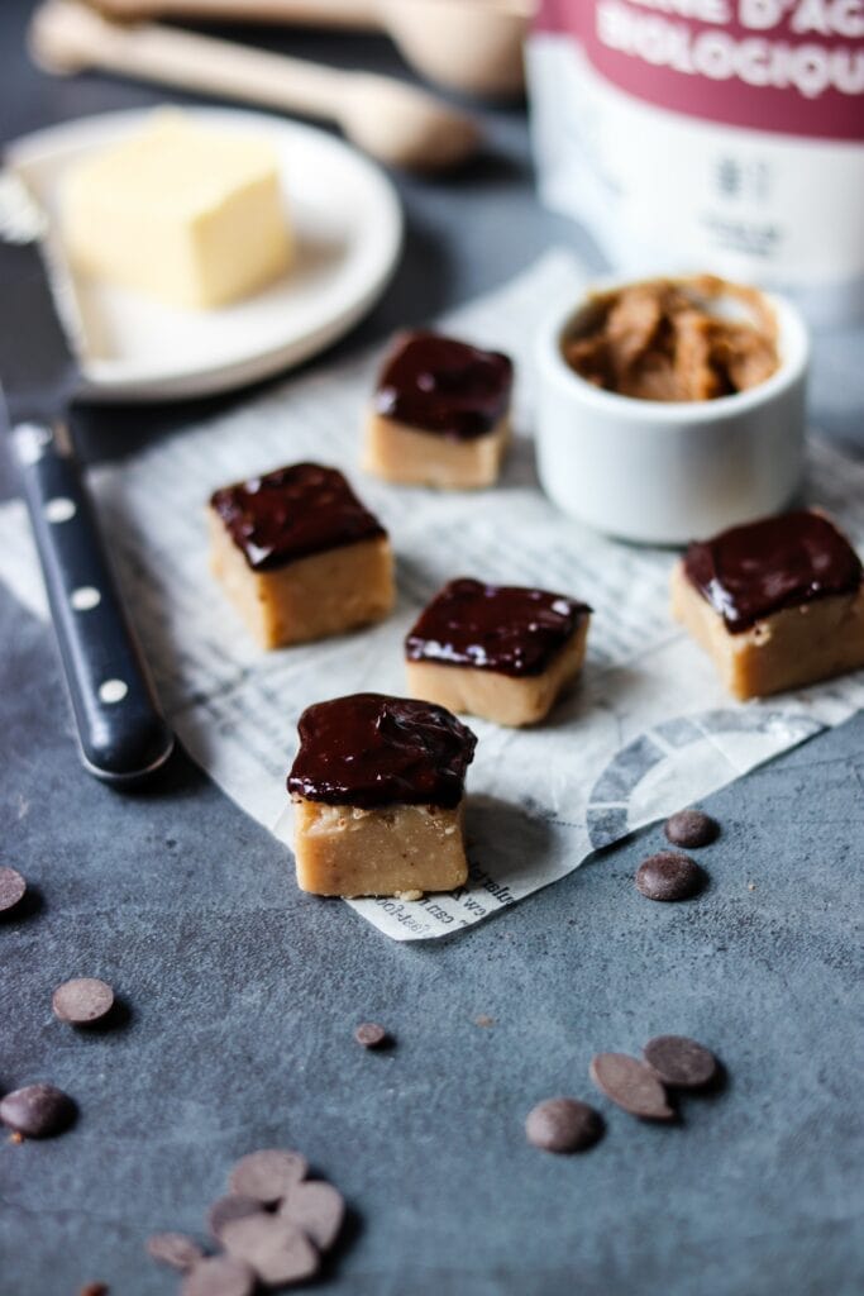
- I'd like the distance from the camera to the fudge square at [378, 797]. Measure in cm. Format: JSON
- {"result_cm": 44.6}
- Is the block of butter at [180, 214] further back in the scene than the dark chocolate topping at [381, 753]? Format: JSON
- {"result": true}
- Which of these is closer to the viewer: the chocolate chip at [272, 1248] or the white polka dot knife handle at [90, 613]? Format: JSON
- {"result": "chocolate chip"}
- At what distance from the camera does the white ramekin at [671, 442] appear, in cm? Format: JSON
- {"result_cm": 52.1}
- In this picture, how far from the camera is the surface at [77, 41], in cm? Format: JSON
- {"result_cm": 77.8}
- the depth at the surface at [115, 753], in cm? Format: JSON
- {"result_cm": 47.7}
